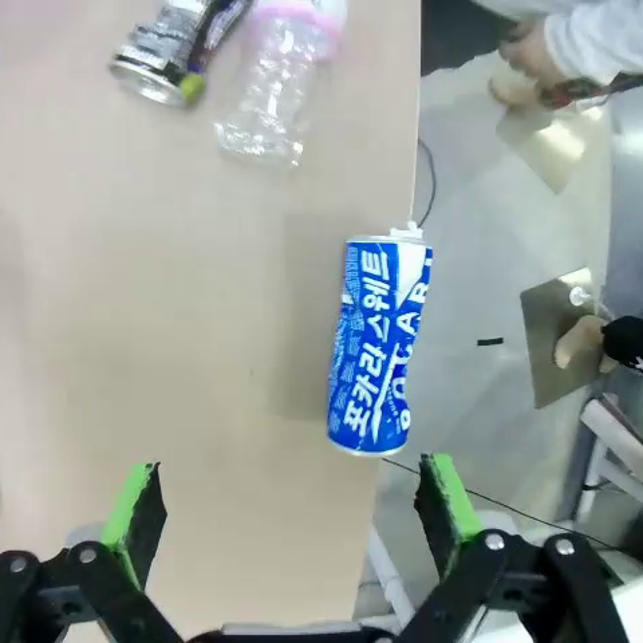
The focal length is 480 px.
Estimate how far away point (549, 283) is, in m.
1.297
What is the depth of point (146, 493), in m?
0.125
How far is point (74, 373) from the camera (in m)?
0.295
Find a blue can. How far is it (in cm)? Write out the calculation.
Pixel: (382, 346)
Edges: (337, 331), (414, 342)
Size in the image = √((414 - 337)² + (342 - 331)²) = 78 px
True size ≈ 4.8 cm
Distance from the camera = focal length · true size / size in the image = 480 · 4.8 / 78 = 29.5 cm
